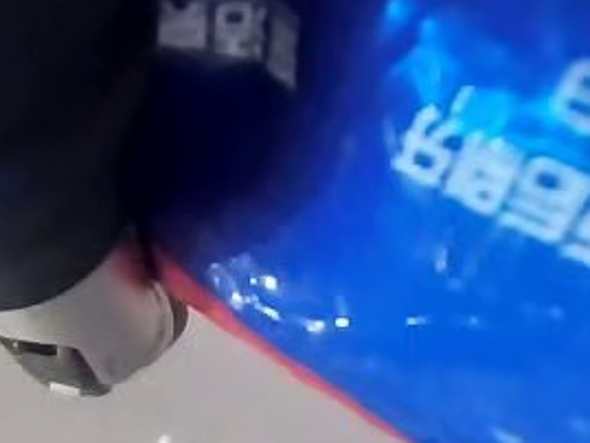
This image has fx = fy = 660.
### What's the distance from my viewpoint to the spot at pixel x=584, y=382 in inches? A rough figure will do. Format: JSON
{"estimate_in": 3}

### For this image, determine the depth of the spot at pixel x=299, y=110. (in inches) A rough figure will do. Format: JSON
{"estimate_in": 3}

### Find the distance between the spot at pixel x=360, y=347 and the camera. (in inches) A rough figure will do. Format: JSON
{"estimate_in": 3}

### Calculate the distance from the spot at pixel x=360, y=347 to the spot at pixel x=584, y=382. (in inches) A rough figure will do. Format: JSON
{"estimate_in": 1}

